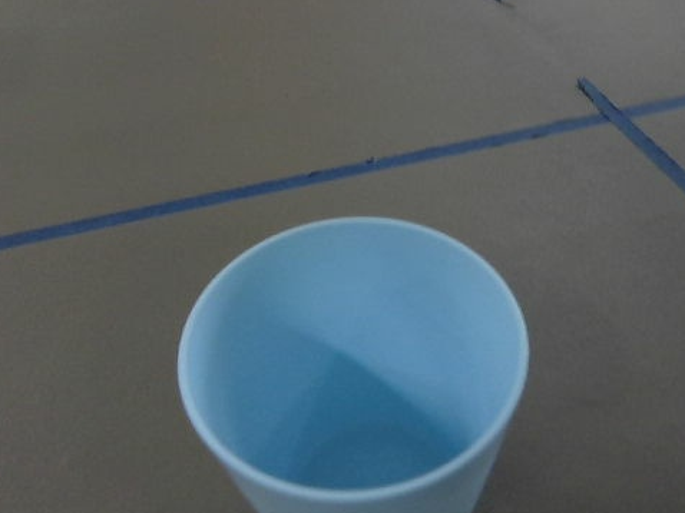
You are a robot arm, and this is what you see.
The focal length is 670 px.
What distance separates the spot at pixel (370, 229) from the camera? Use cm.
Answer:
Around 18.2 cm.
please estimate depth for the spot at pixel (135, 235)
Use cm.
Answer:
The depth is 31.0 cm.
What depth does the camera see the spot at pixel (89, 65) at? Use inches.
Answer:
About 17.1 in.
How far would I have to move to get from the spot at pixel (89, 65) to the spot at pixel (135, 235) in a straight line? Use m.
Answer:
It's about 0.182 m.
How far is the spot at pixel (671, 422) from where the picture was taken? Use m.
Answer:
About 0.218 m from the camera.
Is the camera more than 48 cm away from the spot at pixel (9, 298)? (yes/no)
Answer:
no
